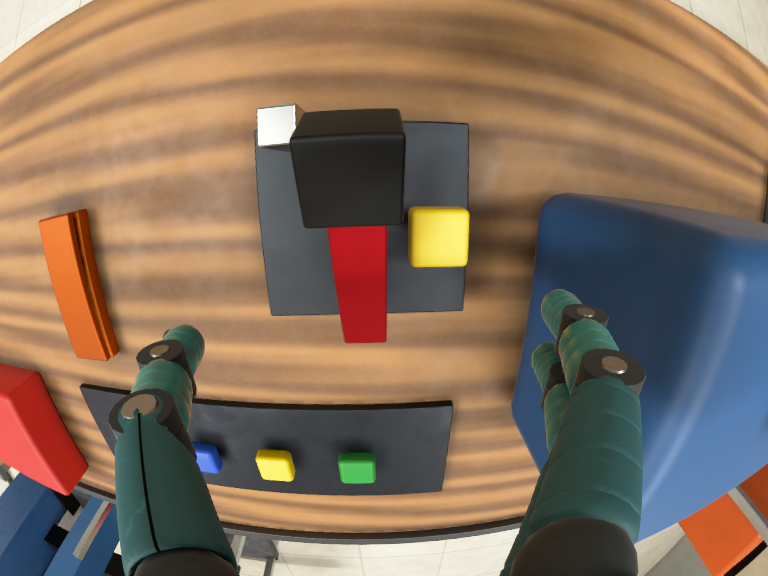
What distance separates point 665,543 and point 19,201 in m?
6.085

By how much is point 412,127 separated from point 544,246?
150mm

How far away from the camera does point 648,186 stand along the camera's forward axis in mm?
293

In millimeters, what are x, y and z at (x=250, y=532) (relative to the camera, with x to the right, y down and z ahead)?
(-223, 408, 447)

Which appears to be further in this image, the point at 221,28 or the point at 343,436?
the point at 343,436

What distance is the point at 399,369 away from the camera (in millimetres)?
355

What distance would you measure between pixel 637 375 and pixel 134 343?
17.92 inches

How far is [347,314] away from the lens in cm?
21.5

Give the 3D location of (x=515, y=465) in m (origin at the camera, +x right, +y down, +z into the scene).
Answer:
(0.185, 0.250, 0.419)

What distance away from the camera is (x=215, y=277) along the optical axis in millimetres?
315

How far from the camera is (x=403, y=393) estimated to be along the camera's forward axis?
1.201 feet

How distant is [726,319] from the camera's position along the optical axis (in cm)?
10.4

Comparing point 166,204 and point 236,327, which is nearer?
point 166,204

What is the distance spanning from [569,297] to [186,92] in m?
0.345

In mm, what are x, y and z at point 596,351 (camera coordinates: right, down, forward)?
(54, 16, 75)

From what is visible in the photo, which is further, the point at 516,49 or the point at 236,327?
the point at 236,327

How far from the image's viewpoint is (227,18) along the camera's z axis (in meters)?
0.230

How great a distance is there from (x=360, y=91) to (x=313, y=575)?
3.159 meters

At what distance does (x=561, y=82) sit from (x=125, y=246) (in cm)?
47.5

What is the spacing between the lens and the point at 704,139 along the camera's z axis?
271 millimetres

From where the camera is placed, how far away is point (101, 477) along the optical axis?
17.22 inches
